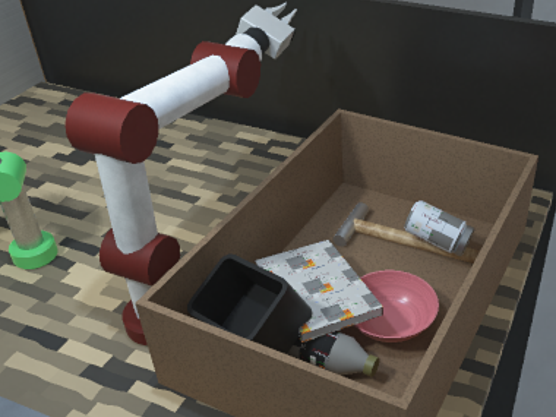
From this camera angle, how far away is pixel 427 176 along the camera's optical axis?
1.307m

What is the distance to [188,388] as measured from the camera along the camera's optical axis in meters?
1.018

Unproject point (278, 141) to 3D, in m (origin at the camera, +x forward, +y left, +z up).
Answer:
(1.595, -0.004, 0.156)

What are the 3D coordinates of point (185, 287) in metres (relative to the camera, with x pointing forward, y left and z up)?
(1.029, 0.135, -0.117)

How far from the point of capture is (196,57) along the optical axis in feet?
3.732

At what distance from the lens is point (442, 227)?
45.50 inches

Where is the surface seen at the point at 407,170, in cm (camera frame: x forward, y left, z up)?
(132.6, -25.6, 7.5)

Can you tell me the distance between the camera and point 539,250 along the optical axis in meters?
1.493

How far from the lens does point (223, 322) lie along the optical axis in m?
1.090

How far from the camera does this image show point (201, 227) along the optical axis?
135.7 centimetres

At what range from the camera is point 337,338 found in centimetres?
101.0

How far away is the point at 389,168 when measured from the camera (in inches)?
53.08

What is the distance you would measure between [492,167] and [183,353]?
25.29 inches
